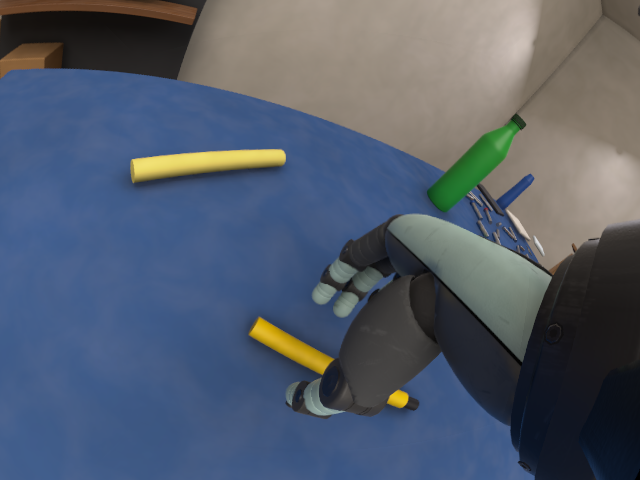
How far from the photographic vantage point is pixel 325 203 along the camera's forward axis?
335 mm

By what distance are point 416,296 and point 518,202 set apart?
2763 mm

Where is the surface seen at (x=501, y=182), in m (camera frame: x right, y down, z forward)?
(1.806, -0.572, 2.202)

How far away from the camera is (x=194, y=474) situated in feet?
0.342

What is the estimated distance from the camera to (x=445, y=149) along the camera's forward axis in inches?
86.59

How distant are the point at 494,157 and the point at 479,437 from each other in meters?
0.492

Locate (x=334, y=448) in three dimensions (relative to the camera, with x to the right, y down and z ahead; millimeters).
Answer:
(11, 156, 158)

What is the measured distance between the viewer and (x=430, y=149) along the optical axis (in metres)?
2.135

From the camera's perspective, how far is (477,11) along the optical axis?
1030 mm

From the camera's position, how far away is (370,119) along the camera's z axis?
1.659m

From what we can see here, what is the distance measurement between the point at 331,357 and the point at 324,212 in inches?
6.84

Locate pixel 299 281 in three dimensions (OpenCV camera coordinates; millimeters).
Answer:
(-19, 38, 241)

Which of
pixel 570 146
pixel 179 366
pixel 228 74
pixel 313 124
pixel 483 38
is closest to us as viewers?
pixel 179 366

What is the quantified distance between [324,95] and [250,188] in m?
1.363

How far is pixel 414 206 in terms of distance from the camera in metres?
0.489

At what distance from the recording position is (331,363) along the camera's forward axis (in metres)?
0.099

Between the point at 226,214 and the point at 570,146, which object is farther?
the point at 570,146

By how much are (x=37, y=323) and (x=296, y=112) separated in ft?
1.625

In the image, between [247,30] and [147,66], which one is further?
[247,30]

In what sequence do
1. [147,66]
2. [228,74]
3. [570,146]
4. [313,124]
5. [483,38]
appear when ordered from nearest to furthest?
[313,124] < [147,66] < [228,74] < [483,38] < [570,146]

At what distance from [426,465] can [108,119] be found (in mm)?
497

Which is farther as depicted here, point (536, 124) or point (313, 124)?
point (536, 124)

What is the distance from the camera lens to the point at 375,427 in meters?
0.185
